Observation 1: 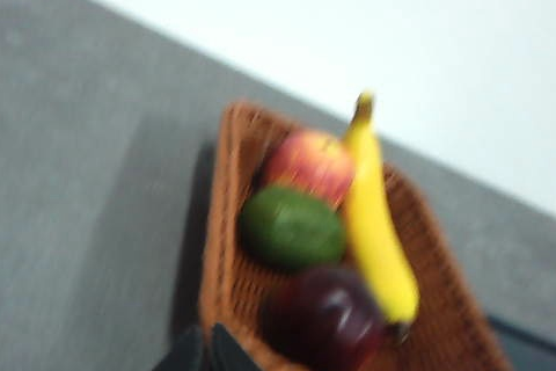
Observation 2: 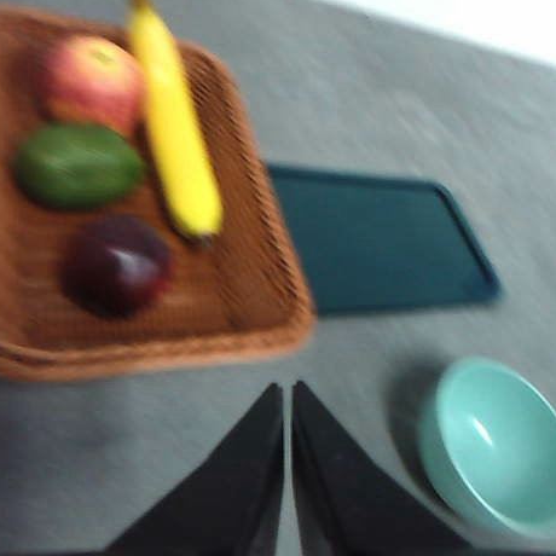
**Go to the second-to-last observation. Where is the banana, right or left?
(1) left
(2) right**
(2)

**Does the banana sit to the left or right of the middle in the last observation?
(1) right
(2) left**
(2)

